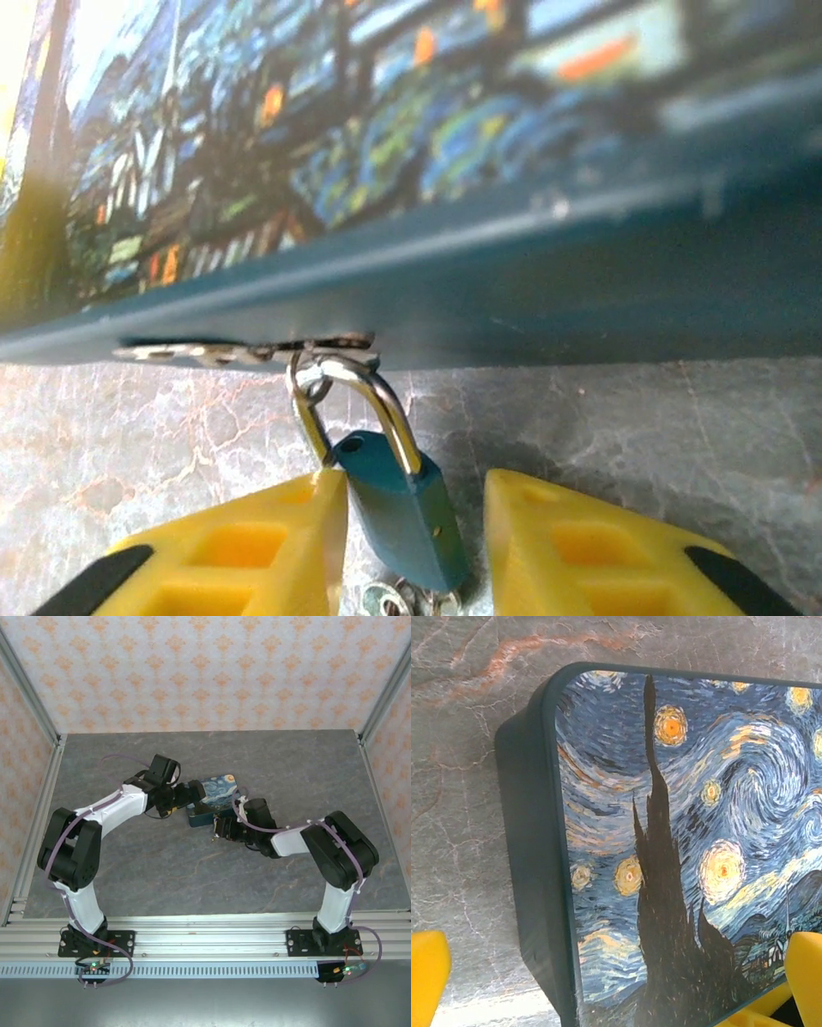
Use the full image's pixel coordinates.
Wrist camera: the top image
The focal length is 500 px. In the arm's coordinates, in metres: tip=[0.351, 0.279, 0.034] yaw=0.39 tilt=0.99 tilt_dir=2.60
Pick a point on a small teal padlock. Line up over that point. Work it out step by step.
Small teal padlock: at (398, 493)
Going straight down, the gripper lands at: (418, 492)
Offset right in the picture ≈ 0.005 m, ignoring height (the point only appears left of the landing spot because of the viewpoint)
Offset up in the picture ≈ 0.001 m
Picture right, in the arm's axes = (cos(yaw), sin(yaw)) = (cos(0.39), sin(0.39)) = (0.925, 0.380)
Picture up, in the arm's axes = (-sin(yaw), cos(yaw)) = (-0.380, 0.925)
Move = offset right × picture right + offset up × picture up = 0.005 × (0.925, 0.380) + 0.001 × (-0.380, 0.925) = (0.004, 0.003) m
Target = tip + move = (0.351, 0.279) + (0.004, 0.003) = (0.355, 0.282) m
Distance to move = √(0.004² + 0.003²) = 0.005 m
Lined up to begin with (within 0.02 m)? 0.005 < 0.02, so yes
